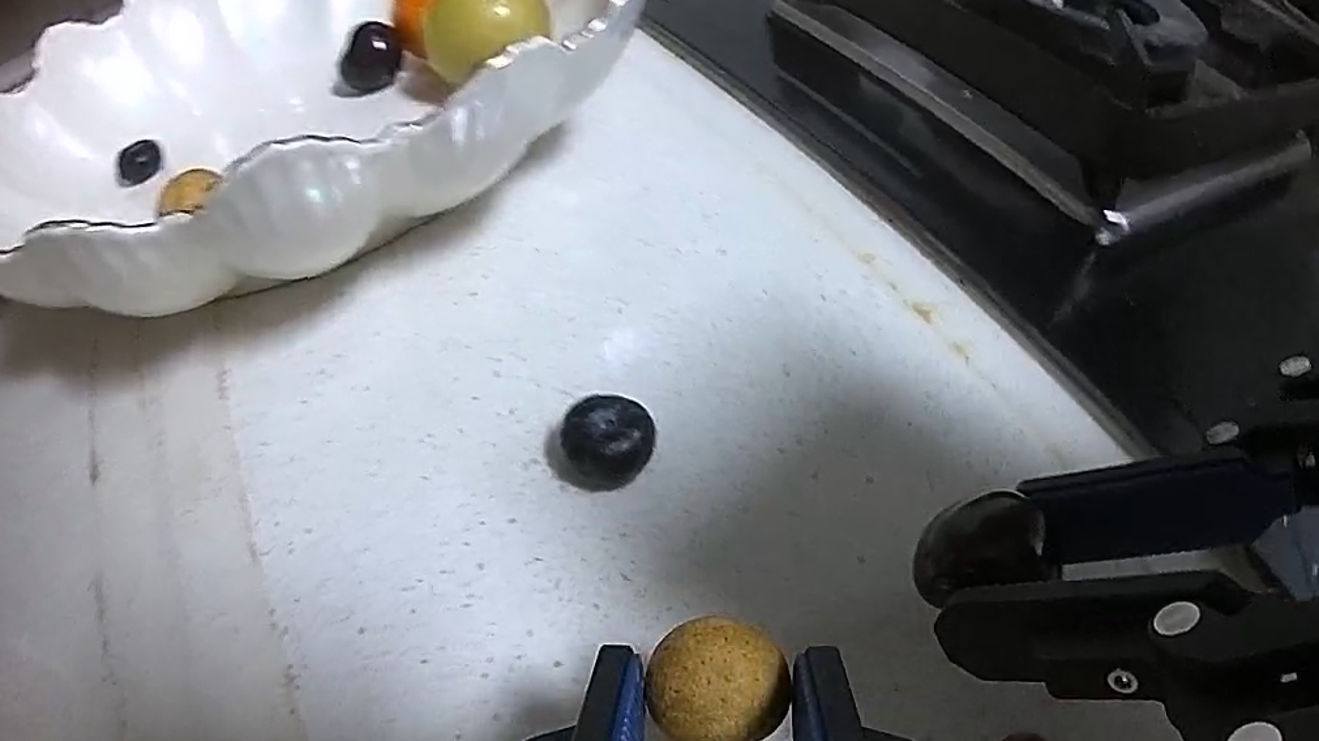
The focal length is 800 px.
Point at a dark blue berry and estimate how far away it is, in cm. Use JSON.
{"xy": [606, 435], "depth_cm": 17.7}
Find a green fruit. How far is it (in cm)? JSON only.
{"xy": [482, 11], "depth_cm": 24.2}
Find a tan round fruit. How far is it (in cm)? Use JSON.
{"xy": [714, 676], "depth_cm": 11.6}
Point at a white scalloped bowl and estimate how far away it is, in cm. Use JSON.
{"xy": [221, 58], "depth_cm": 28.9}
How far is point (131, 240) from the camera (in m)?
0.146
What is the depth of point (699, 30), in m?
0.319
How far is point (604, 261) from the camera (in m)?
0.230
